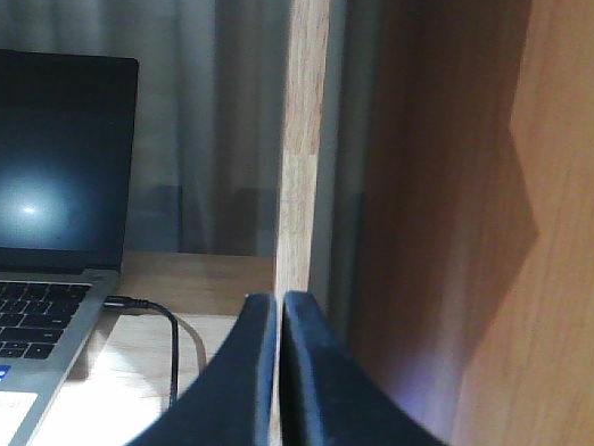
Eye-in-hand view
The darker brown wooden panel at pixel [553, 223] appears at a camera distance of 32 centimetres.
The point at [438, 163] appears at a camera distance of 48 centimetres.
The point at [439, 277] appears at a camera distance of 47 centimetres.
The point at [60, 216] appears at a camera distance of 55 centimetres.
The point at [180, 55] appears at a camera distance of 66 centimetres.
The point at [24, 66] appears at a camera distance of 56 centimetres.
